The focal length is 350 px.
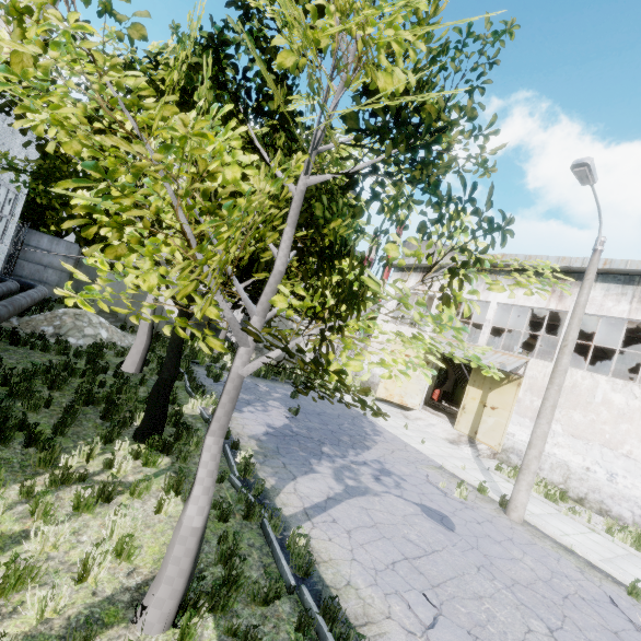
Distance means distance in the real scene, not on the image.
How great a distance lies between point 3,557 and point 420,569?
6404mm

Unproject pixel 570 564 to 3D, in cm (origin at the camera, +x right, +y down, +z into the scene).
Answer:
(626, 611, 876)

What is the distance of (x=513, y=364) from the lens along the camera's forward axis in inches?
673

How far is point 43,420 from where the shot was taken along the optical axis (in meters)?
7.53

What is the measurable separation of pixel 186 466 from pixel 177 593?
3.84m

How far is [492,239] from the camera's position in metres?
2.49

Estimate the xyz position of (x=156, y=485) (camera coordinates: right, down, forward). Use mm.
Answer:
(-3041, 3062, 6576)

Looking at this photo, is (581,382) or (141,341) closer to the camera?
(141,341)

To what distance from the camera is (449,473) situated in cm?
1295

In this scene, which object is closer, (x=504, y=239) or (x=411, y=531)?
(x=504, y=239)

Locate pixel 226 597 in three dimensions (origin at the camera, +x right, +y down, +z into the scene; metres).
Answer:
(-1.15, 3.42, 4.37)

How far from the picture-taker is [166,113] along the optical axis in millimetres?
2659

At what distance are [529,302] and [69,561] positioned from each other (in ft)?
66.1

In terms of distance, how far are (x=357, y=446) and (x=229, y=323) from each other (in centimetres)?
1001

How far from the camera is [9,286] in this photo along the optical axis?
47.8 feet

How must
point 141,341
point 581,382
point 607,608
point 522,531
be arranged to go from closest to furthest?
point 607,608, point 522,531, point 141,341, point 581,382

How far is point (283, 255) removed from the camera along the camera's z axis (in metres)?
4.28

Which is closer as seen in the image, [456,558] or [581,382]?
[456,558]

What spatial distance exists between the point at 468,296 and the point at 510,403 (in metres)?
6.79

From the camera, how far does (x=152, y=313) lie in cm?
1286

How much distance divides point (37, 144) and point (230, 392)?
5.05 metres

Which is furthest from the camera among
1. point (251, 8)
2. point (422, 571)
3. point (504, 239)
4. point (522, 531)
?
point (522, 531)

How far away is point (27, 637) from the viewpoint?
138 inches
